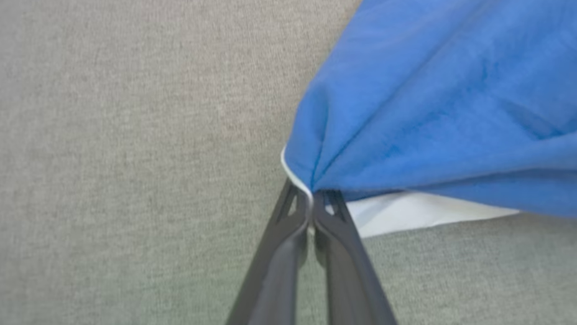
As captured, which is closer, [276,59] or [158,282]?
[158,282]

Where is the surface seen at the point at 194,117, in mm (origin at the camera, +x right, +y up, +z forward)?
(-50, 24, 162)

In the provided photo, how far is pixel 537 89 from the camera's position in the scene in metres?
0.145

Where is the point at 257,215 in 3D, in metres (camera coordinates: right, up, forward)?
(-0.015, -0.024, 0.142)

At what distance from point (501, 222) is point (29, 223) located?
22.5 cm

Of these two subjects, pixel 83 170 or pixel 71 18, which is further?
pixel 71 18

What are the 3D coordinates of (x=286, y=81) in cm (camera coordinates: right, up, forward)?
(-0.1, 4.5, 16.6)

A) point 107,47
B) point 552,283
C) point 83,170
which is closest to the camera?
point 552,283

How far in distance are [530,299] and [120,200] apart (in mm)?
193

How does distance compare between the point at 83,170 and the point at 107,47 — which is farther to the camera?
the point at 107,47

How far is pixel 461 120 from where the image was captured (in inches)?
5.60

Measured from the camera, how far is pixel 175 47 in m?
0.180

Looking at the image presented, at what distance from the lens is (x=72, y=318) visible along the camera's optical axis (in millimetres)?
132

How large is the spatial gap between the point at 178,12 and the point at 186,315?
174 mm

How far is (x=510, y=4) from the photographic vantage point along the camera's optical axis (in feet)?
0.435

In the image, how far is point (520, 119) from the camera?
143mm

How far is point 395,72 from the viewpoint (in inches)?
5.28

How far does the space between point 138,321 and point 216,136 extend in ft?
0.295

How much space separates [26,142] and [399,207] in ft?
0.639

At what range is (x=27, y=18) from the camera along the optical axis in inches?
7.97

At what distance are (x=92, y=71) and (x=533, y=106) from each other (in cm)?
24.2

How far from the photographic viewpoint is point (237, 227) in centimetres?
14.1

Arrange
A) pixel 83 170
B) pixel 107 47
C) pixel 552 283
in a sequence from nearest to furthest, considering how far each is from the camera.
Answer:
pixel 552 283
pixel 83 170
pixel 107 47
